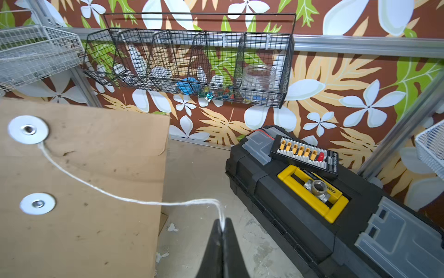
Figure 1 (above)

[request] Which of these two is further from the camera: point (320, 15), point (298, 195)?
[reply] point (320, 15)
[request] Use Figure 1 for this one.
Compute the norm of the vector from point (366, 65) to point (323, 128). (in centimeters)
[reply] 19.9
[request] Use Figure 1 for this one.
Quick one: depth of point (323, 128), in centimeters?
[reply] 53.9
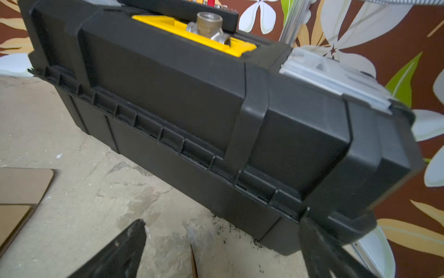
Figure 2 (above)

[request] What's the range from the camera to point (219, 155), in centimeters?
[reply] 14.1
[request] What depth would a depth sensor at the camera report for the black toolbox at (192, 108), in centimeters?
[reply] 13.4
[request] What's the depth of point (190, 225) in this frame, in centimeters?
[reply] 20.2
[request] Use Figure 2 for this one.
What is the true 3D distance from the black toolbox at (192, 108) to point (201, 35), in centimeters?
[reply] 8.0
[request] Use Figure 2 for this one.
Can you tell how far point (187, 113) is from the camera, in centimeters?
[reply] 13.9
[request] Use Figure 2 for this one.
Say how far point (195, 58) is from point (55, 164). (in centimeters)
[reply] 25.5
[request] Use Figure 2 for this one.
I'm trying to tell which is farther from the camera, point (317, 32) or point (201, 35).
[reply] point (317, 32)
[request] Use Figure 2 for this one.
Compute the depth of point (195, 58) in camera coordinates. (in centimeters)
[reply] 12.4
